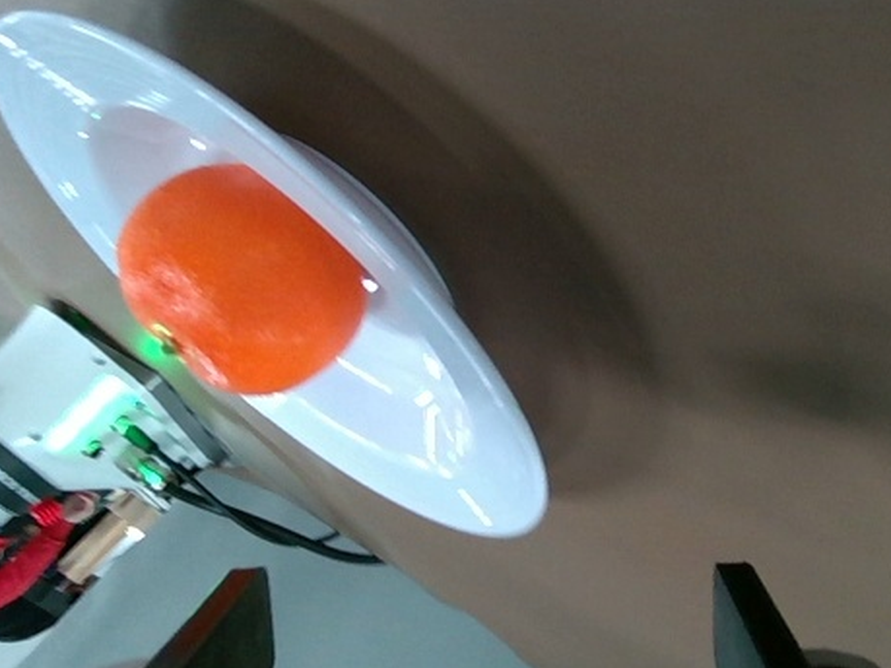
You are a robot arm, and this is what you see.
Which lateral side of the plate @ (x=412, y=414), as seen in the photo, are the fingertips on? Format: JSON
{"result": "right"}
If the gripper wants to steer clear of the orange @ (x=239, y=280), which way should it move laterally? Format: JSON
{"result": "right"}
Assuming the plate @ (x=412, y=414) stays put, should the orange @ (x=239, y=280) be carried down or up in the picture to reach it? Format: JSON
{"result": "down"}
